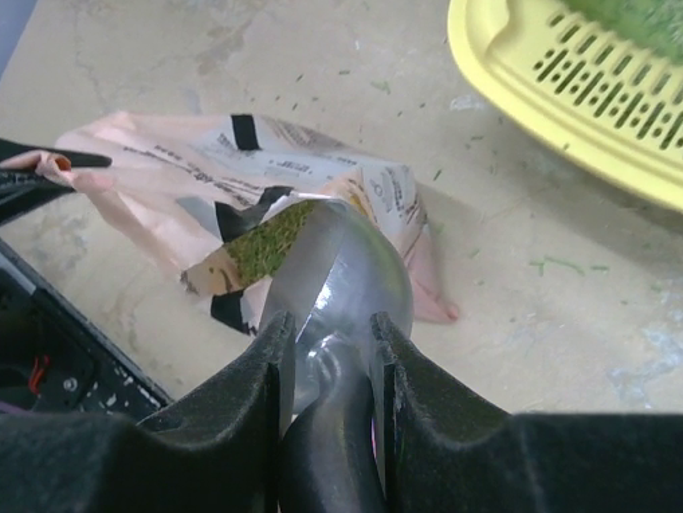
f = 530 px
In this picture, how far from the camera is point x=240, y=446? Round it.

6 cm

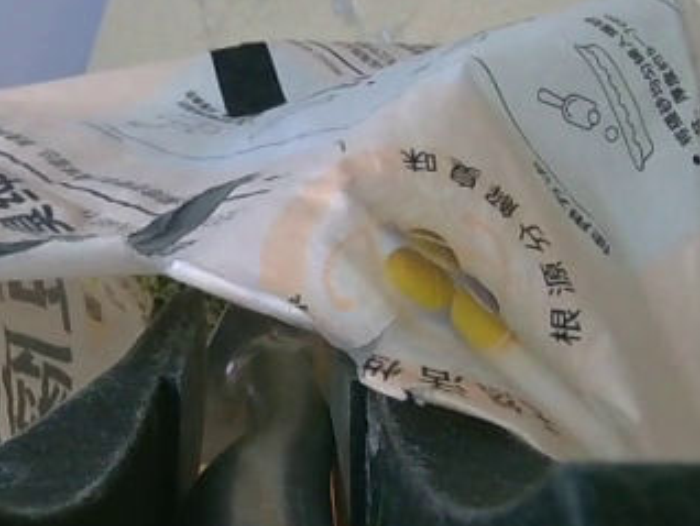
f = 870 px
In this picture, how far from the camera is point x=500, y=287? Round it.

12 cm

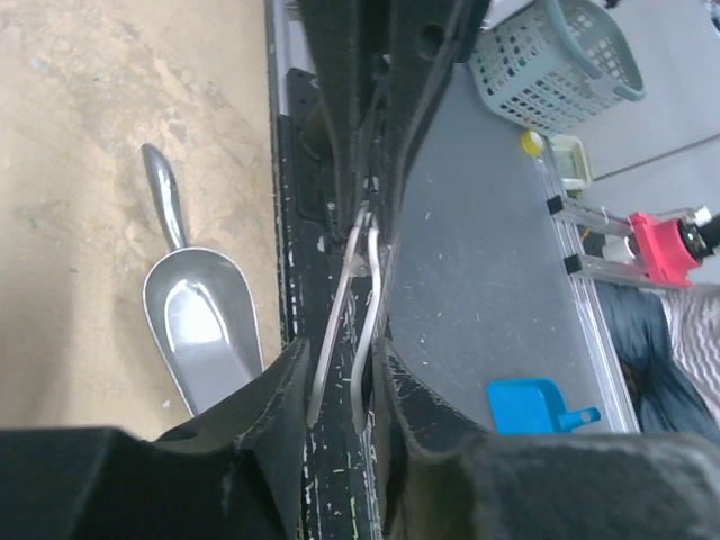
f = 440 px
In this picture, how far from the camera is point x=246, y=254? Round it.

41 cm

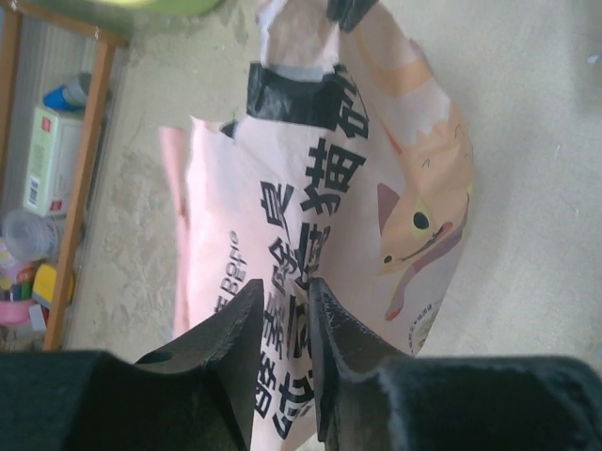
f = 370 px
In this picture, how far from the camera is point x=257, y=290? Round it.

14 cm

